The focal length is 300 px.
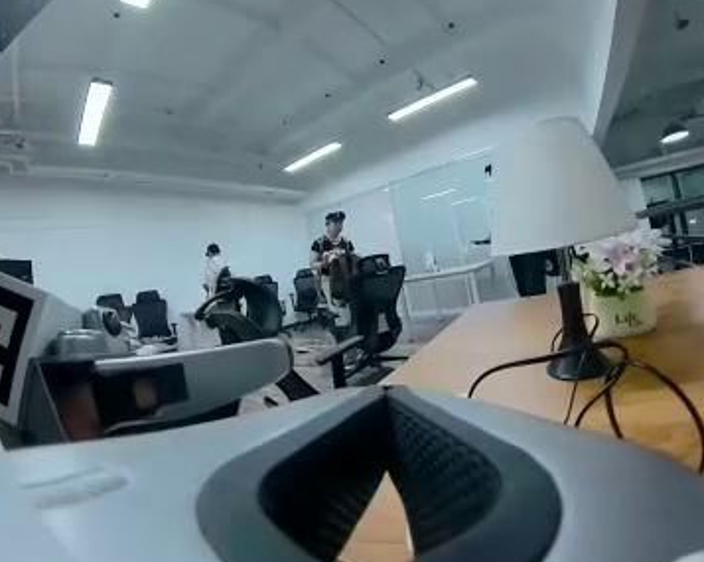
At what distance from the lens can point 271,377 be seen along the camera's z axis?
0.170 metres

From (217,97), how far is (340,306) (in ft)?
11.514

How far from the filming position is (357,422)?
9.6 cm

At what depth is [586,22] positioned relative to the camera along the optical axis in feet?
4.926

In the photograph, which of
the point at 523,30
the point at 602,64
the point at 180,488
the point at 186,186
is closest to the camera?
the point at 180,488

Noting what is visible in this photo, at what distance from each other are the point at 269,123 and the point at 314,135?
2.744ft

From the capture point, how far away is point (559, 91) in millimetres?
3004

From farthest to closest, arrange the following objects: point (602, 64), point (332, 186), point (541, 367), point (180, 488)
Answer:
point (332, 186)
point (602, 64)
point (541, 367)
point (180, 488)

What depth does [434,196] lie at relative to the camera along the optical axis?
444.7cm

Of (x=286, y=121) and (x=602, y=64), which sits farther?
(x=286, y=121)

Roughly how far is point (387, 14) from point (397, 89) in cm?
140.4

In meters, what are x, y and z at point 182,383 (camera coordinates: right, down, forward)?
(-0.085, 0.052, 0.140)

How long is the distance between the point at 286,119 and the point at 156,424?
210.60 inches

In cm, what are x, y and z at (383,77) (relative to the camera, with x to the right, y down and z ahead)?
(40.3, -294.1, 371.7)

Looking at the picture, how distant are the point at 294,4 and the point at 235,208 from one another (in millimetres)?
3637

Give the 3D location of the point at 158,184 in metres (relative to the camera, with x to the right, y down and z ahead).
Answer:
(-3.102, -1.440, 4.224)

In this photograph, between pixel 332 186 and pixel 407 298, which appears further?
pixel 332 186

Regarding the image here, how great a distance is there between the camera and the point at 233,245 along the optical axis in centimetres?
519.3

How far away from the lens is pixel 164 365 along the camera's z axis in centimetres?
13.7

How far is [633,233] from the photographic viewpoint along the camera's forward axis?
1.214 feet

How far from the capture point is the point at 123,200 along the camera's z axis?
13.151 ft

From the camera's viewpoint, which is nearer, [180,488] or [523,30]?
[180,488]

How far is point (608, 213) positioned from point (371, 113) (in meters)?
5.009
